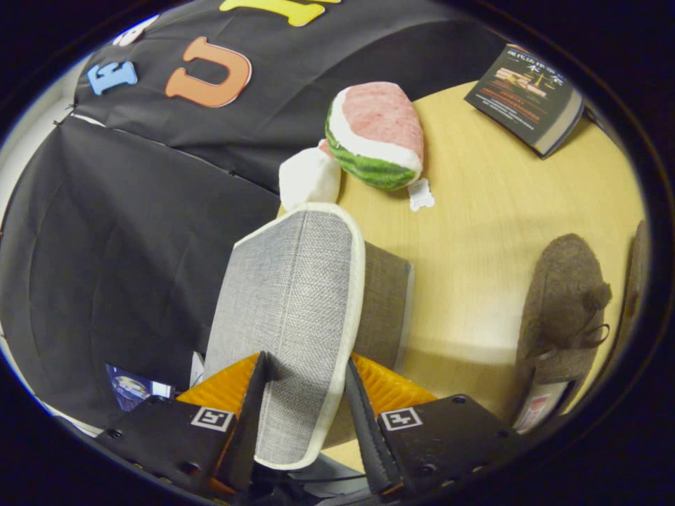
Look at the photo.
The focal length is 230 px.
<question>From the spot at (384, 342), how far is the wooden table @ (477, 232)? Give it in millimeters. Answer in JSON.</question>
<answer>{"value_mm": 177}</answer>
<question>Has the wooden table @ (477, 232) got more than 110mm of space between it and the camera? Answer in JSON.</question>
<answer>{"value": true}</answer>
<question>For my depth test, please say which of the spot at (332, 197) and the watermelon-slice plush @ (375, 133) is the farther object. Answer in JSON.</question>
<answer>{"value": "spot at (332, 197)"}</answer>
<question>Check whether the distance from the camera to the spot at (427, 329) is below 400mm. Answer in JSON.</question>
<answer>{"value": true}</answer>
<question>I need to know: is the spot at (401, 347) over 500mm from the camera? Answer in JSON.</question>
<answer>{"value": false}</answer>
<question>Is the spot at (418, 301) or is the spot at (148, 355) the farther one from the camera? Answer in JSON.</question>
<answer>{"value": "spot at (148, 355)"}</answer>
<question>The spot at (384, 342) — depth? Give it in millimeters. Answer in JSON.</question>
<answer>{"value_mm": 212}</answer>
